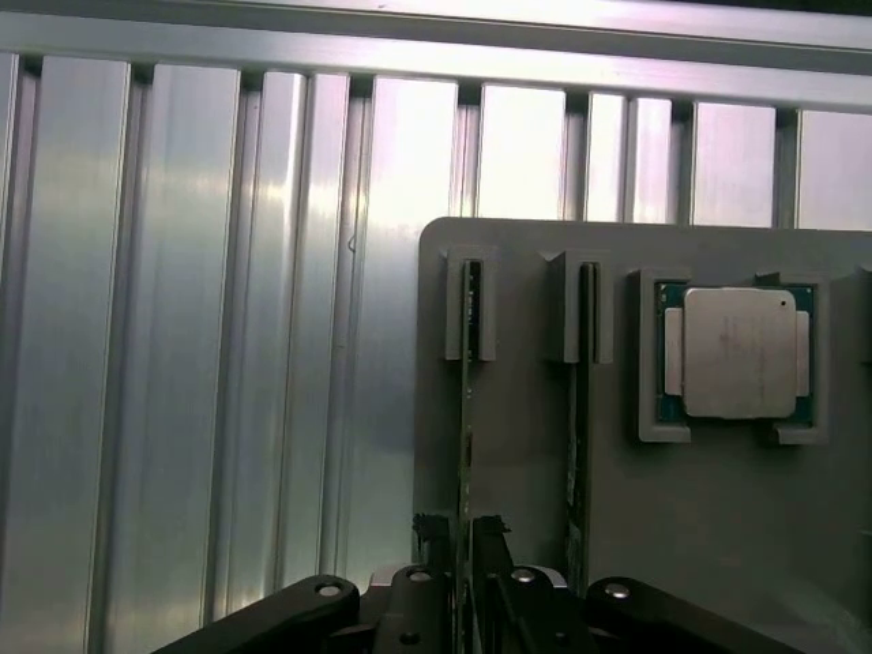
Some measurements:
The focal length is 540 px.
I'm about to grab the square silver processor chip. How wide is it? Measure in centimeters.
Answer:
Somewhere near 3.8 centimetres.
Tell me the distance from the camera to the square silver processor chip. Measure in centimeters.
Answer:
It's 17.4 centimetres away.
